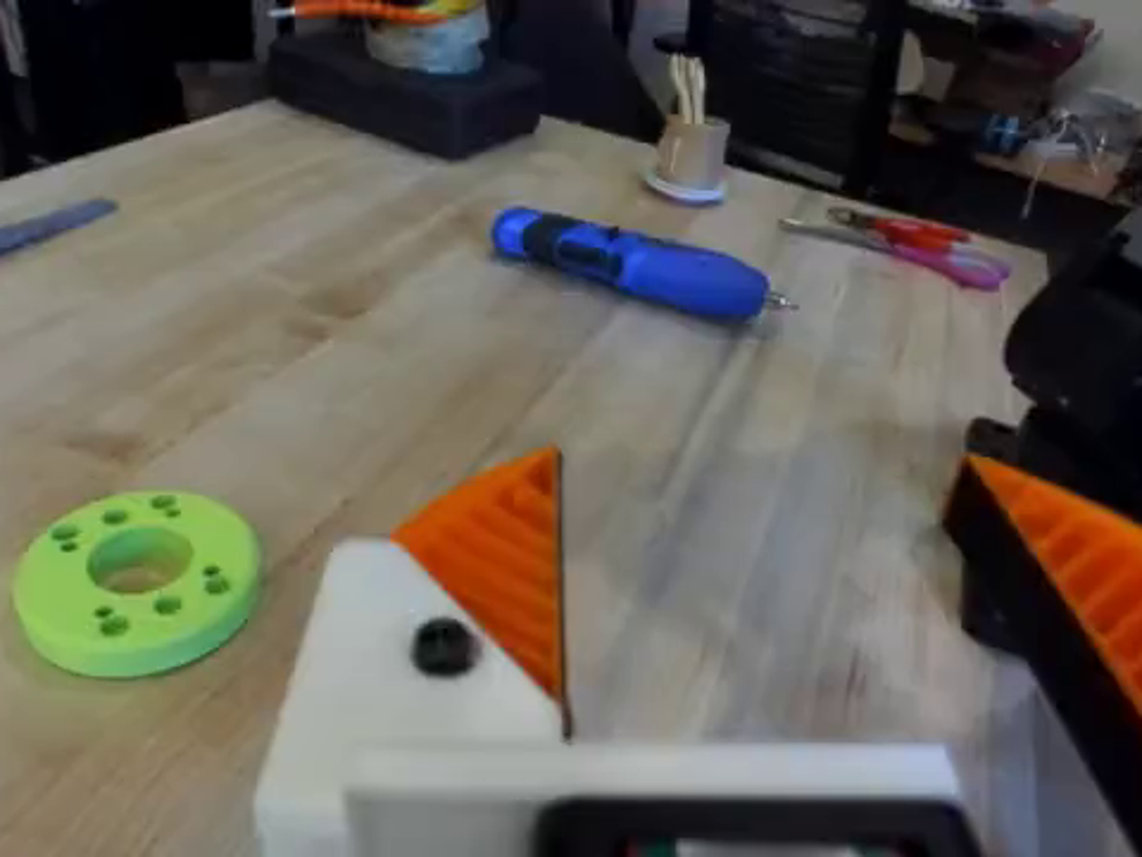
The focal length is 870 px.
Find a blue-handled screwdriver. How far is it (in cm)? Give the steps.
Pixel: (631, 263)
Opposite edges: (493, 220), (773, 304)
Span in the image = √((773 - 493)² + (304 - 220)²) = 292 px
Actual span ≈ 21.4 cm
Depth = focal length × actual span / span in the image = 870 × 21.4 / 292 = 63.8 cm
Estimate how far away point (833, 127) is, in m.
1.567
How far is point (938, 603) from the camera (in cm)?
42.1
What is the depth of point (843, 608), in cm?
40.8
